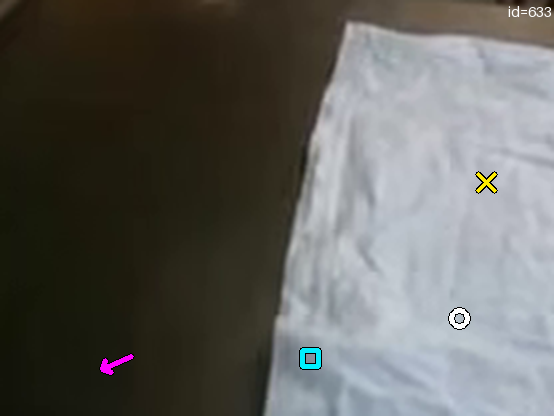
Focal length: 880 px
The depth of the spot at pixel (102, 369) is 29.6 centimetres.
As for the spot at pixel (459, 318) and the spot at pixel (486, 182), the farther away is the spot at pixel (486, 182).
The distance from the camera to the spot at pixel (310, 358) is 30.6 centimetres.
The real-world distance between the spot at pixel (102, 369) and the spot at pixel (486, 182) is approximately 21.7 centimetres.
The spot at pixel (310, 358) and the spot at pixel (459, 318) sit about 6.5 centimetres from each other.
